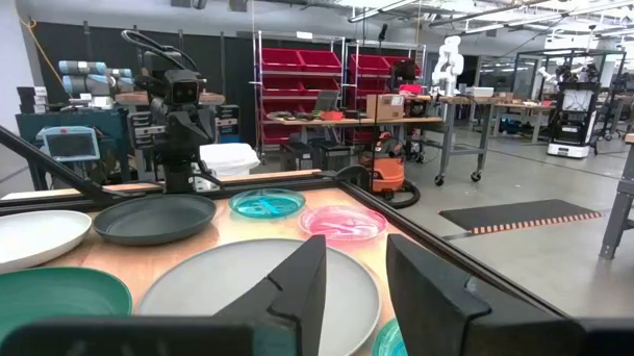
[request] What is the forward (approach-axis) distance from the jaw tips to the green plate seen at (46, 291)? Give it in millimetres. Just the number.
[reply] 213
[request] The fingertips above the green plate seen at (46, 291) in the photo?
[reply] yes
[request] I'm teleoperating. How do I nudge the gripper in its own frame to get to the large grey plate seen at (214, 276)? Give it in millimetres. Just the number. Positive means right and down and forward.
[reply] [-146, 192, 259]
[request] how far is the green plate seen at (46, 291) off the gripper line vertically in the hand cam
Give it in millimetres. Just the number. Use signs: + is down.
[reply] 181
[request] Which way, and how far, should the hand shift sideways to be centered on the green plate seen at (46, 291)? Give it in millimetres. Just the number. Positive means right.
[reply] -320
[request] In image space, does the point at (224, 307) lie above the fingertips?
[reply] no
